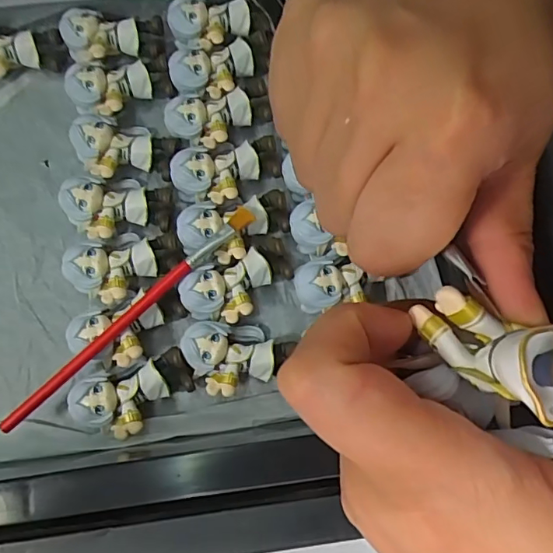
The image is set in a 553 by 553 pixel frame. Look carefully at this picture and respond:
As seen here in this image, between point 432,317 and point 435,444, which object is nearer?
point 435,444

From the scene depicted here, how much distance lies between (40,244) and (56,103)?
0.306ft

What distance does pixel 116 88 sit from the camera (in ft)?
0.995

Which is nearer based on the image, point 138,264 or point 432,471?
point 432,471

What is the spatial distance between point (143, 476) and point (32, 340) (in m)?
0.104

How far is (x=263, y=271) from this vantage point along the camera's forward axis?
0.923 ft

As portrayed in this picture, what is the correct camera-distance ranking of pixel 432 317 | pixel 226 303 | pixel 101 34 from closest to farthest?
1. pixel 432 317
2. pixel 226 303
3. pixel 101 34

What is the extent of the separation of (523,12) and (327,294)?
0.094 m

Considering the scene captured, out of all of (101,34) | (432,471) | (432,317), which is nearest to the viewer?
(432,471)

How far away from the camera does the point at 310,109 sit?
131mm

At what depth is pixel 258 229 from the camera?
0.296m

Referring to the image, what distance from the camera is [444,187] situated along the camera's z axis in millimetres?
111

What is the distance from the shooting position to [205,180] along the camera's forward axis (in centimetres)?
29.0

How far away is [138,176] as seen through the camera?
31.1 cm

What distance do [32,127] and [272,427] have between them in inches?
9.36

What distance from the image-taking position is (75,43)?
1.028 ft

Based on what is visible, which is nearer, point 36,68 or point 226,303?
point 226,303

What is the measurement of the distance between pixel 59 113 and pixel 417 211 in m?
0.281

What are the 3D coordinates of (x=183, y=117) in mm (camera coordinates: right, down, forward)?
(-54, -93, 296)

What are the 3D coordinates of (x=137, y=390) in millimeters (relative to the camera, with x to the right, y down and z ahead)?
(-72, 59, 263)

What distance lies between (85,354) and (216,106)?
0.158 metres

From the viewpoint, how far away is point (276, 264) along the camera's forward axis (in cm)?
29.1

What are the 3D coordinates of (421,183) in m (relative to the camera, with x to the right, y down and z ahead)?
(0.032, -0.020, 0.112)
